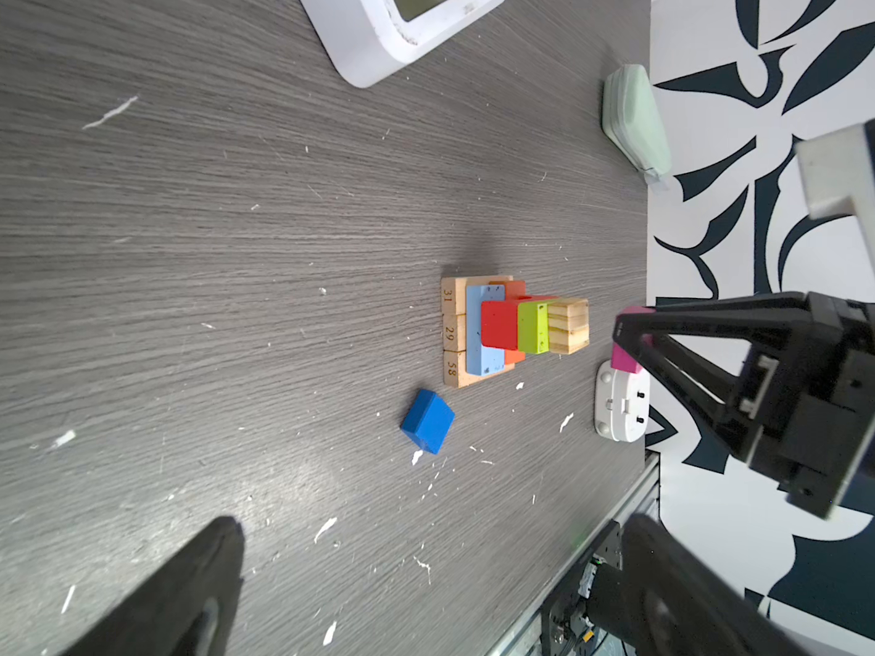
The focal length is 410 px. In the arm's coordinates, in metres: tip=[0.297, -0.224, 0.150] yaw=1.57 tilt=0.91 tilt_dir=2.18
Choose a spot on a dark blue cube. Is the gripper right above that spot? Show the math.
Dark blue cube: at (426, 424)
Going straight down, the gripper lands at: (203, 427)
Gap right in the picture ≈ 0.133 m
Gap up in the picture ≈ -0.023 m
Picture right, in the arm's axes = (cos(yaw), sin(yaw)) = (cos(1.57), sin(1.57)) = (0.001, 1.000)
Picture up, in the arm's axes = (-sin(yaw), cos(yaw)) = (-1.000, 0.001)
Move = gap right × picture right + gap up × picture up = 0.133 × (0.001, 1.000) + (-0.023) × (-1.000, 0.001) = (0.023, 0.133) m
New position = tip + move = (0.297, -0.224) + (0.023, 0.133) = (0.320, -0.091) m
Distance to move = √(0.023² + 0.133²) = 0.135 m
Lined up (within 0.02 m)? 0.135 ≥ 0.02, so no
